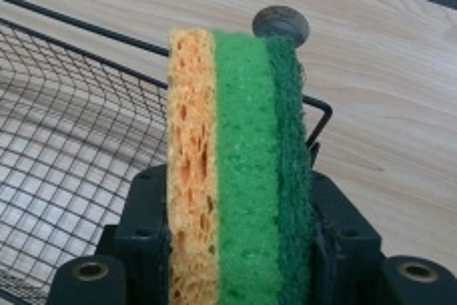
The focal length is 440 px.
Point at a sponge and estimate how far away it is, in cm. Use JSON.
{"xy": [237, 211], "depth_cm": 7.8}
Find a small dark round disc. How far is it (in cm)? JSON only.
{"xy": [281, 25], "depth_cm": 38.0}
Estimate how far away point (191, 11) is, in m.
0.380
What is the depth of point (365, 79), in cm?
35.5
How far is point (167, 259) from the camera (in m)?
0.078
